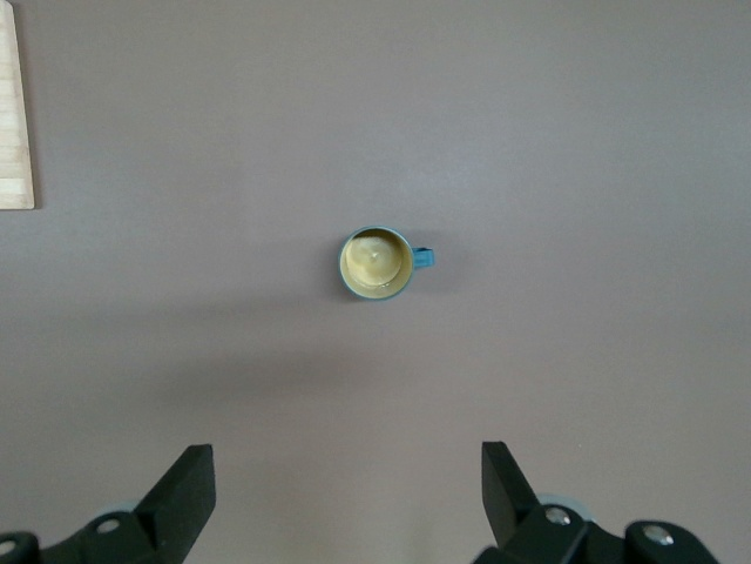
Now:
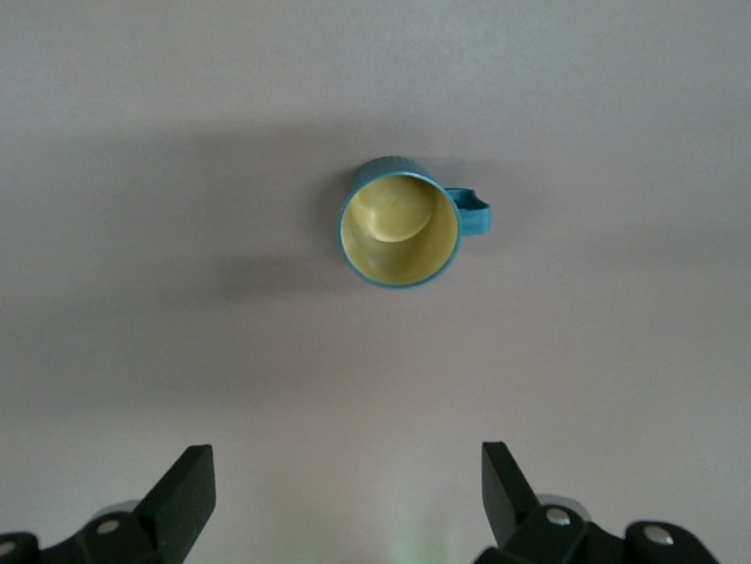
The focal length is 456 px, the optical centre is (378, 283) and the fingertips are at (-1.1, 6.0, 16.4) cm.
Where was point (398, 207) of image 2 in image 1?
[377, 261]
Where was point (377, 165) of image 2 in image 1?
[362, 230]
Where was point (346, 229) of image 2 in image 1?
[342, 269]
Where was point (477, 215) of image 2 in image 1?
[424, 254]
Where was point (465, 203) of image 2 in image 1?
[418, 250]
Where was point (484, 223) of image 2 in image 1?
[429, 259]
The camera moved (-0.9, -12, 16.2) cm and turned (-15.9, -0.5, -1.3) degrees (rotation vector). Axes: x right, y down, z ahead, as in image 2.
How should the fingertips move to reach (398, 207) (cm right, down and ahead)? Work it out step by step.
Match in image 1: (377, 261)
Lens distortion: small
Corrected for the turn = (377, 261) rotated by (15.9, 0.5, 1.3) degrees = (383, 129)
Shift in y = 129 − 207 = -78 px
Pixels from centre = 129 − 283 = -154 px
Depth = (focal length × move down − pixels from centre × move ahead) ÷ shift = (456 × (-12) − (-154) × 16.2) ÷ (-78) = (-5472 − (-2494.8)) ÷ (-78) = -2977.2 ÷ (-78) = 38.2 cm
Right of the camera = (x − centre x) × depth ÷ focal length = (398 − 378) × 38.2 ÷ 456 = 1.7 cm
Down from the camera = (y − centre y) × depth ÷ focal length = (207 − 283) × 38.2 ÷ 456 = -6.4 cm
From the fingertips = (right, down, depth) − fingertips = (1.7, -6.4, 38.2) − (-1.1, 6.0, 16.4) = (2.8, -12.4, 21.8) cm
Is that point where the fingertips would close? no
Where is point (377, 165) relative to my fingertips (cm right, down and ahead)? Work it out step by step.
Match in image 1: (362, 230)
Lens distortion: small
Corrected for the turn = (362, 230) rotated by (15.9, 0.5, 1.3) degrees = (368, 94)
Shift in y = 94 − 165 = -71 px
Pixels from centre = 94 − 283 = -189 px
Depth = (focal length × move down − pixels from centre × move ahead) ÷ shift = (456 × (-12) − (-189) × 16.2) ÷ (-71) = (-5472 − (-3061.8)) ÷ (-71) = -2410.2 ÷ (-71) = 33.9 cm
Right of the camera = (x − centre x) × depth ÷ focal length = (377 − 378) × 33.9 ÷ 456 = -0.1 cm
Down from the camera = (y − centre y) × depth ÷ focal length = (165 − 283) × 33.9 ÷ 456 = -8.8 cm
From the fingertips = (right, down, depth) − fingertips = (-0.1, -8.8, 33.9) − (-1.1, 6.0, 16.4) = (1.0, -14.8, 17.5) cm
Is that point where the fingertips would close? no
